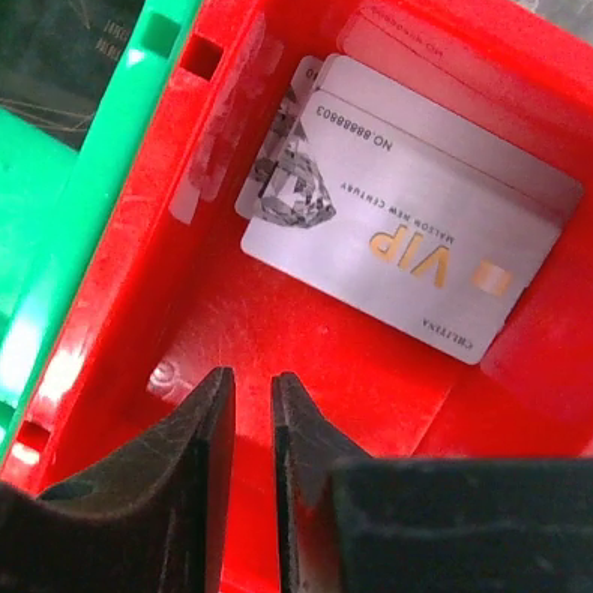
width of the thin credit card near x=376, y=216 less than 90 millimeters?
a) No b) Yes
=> b) Yes
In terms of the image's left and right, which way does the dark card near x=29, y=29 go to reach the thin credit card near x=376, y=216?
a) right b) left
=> a) right
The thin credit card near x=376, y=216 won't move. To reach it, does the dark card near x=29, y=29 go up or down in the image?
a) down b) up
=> a) down
